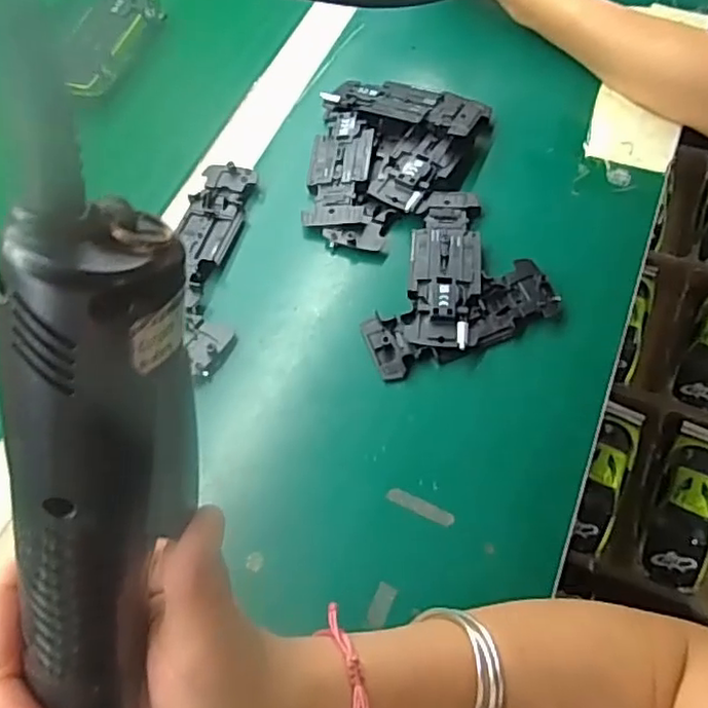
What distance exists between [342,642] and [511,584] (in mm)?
149

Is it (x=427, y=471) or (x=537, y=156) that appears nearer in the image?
(x=427, y=471)

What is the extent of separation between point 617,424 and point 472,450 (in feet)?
0.77

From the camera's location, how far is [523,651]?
0.28 metres

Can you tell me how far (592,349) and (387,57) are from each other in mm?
317

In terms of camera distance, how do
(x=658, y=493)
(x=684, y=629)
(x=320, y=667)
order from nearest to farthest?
(x=320, y=667), (x=684, y=629), (x=658, y=493)

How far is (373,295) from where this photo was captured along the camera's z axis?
0.44m

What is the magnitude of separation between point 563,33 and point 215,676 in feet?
1.70

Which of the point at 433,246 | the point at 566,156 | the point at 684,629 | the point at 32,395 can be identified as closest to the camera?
the point at 32,395

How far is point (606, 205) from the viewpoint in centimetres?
46.9

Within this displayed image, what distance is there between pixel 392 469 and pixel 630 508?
24.8cm

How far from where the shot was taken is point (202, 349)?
1.400 feet

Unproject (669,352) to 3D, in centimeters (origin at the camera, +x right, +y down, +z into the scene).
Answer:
(28.5, -0.3, 59.5)

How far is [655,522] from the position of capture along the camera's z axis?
0.55 m

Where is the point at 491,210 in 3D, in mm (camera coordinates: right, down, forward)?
(100, -106, 468)

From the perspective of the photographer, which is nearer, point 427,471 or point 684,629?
point 684,629

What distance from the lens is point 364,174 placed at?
473 mm

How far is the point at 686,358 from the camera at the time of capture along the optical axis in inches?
23.13

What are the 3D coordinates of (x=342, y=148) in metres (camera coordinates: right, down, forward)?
(-0.009, -0.159, 0.488)

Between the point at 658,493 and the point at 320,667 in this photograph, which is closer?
the point at 320,667

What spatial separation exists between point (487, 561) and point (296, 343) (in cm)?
18.0

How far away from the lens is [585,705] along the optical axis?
0.943 ft

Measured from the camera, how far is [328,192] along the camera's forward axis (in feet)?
1.55
